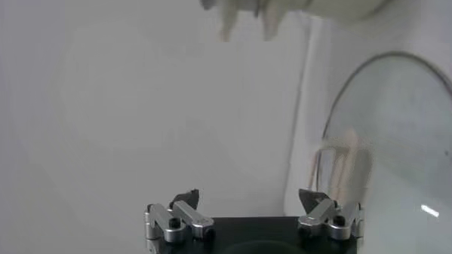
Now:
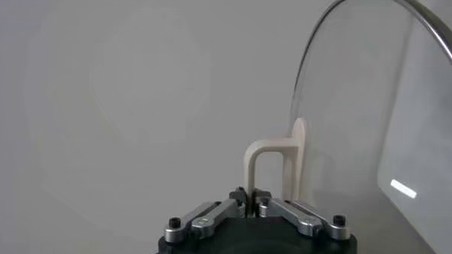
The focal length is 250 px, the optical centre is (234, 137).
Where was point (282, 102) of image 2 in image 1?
[206, 133]
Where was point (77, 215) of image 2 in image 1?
[11, 226]
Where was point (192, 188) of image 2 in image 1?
[126, 204]
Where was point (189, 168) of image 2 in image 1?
[125, 185]
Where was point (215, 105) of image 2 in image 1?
[150, 132]
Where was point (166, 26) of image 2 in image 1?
[113, 63]
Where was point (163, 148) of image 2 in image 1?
[102, 165]
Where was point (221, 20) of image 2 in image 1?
[159, 64]
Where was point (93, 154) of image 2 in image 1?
[36, 166]
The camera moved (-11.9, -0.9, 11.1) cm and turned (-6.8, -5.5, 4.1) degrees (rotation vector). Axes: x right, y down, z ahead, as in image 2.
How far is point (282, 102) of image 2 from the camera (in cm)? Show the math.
In image 1: (206, 133)
Lens distortion: small
Without the rotation = (206, 133) rotated by (6.8, 5.5, -4.1) degrees = (229, 104)
Disparity in x = 229 - 282 = -53 px
Pixels from centre = 229 - 234 = -5 px
Depth = (focal length * move right - pixels from centre * move ahead) / disparity = (250 * (-11.9) - (-5) * 11.1) / (-53) = (-2975 - (-55.5)) / (-53) = -2919.5 / (-53) = 55.1 cm
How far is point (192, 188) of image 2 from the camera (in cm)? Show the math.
In image 1: (126, 204)
Lens distortion: small
Without the rotation = (126, 204) rotated by (6.8, 5.5, -4.1) degrees = (159, 178)
Disparity in x = 159 - 192 = -33 px
Pixels from centre = 159 - 234 = -75 px
Depth = (focal length * move right - pixels from centre * move ahead) / disparity = (250 * (-11.9) - (-75) * 11.1) / (-33) = (-2975 - (-832.5)) / (-33) = -2142.5 / (-33) = 64.9 cm
